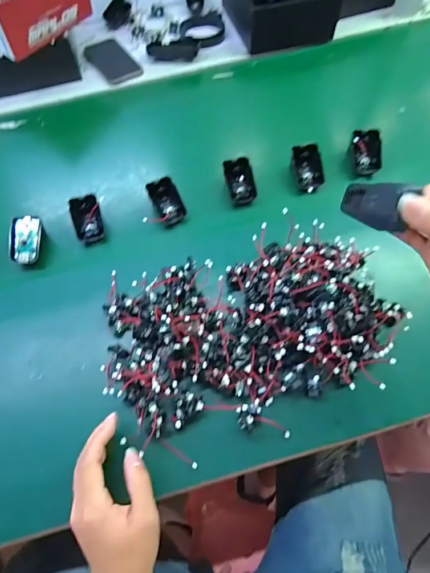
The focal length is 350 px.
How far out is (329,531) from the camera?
45.3 centimetres

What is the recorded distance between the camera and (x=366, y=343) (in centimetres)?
42.5

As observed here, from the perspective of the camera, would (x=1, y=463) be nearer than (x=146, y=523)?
No

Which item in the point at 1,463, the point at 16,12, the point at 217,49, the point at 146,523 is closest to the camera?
the point at 146,523

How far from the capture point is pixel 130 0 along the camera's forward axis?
30.12 inches

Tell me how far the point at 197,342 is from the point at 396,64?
0.886 meters

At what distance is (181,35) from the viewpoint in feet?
2.400

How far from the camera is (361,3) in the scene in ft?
2.440

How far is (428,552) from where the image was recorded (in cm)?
108.5

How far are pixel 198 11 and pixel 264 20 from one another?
22.5 cm

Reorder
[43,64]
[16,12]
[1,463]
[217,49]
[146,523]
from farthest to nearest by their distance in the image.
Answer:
[217,49], [43,64], [16,12], [1,463], [146,523]

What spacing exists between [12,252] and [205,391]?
335 millimetres

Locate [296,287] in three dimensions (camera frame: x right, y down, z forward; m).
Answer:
(0.094, 0.000, 0.420)

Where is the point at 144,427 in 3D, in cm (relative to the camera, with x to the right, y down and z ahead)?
(-8.0, 15.7, 39.5)

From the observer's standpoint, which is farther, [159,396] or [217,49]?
[217,49]

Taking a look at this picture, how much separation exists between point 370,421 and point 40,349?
411 millimetres

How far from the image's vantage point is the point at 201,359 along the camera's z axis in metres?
0.415

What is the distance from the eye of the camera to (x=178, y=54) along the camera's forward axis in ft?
2.295

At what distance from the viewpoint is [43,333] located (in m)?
0.462

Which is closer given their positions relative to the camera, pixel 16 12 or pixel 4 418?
pixel 4 418

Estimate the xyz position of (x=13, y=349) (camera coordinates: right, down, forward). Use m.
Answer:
(-0.264, 0.082, 0.443)

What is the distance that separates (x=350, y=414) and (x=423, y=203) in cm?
25.3

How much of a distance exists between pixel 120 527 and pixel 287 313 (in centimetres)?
26.0
